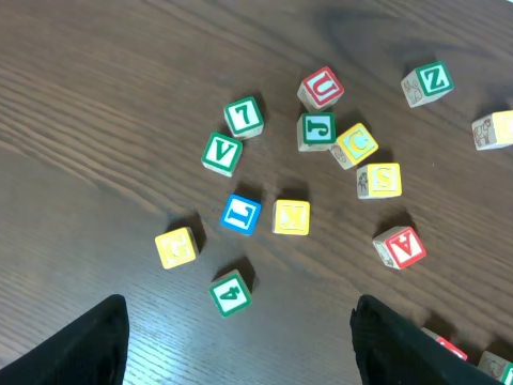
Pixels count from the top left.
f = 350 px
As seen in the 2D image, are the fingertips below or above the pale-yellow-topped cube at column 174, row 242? below
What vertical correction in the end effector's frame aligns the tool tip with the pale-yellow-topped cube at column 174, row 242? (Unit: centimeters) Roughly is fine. 10 cm down
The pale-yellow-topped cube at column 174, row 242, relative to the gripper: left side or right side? left
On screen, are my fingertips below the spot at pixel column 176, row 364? no
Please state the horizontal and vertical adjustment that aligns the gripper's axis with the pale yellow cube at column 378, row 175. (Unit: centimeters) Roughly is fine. 13 cm right and 5 cm down
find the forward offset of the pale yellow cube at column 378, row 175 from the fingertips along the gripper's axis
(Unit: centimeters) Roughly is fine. 22 cm
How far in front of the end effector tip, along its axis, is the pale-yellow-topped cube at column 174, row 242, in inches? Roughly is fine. 7 in
